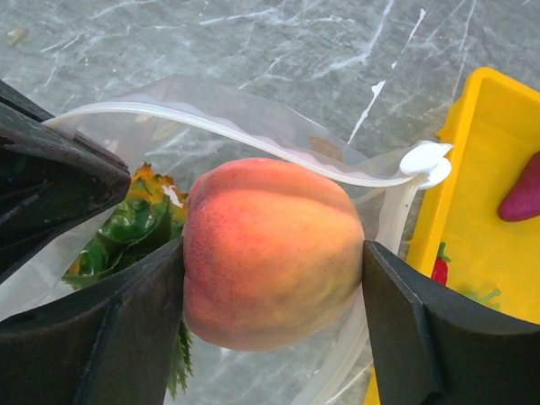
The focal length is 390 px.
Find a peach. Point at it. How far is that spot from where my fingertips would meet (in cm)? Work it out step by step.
Where the fingertips would meet: pixel (277, 249), depth ≈ 14.9 cm
Peach: pixel (273, 226), depth ≈ 12.7 cm
Forward = object depth − fingertip depth = 12.7 − 14.9 = -2.2 cm
Right of the fingertips ≈ -0.1 cm
Down from the fingertips ≈ -1.0 cm
Total distance = √(forward² + right² + down²) = √((-2.2)² + (-0.1)² + (-1.0)²) = 2.4 cm
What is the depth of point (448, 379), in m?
0.07
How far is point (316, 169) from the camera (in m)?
0.14
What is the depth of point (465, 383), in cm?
6.0
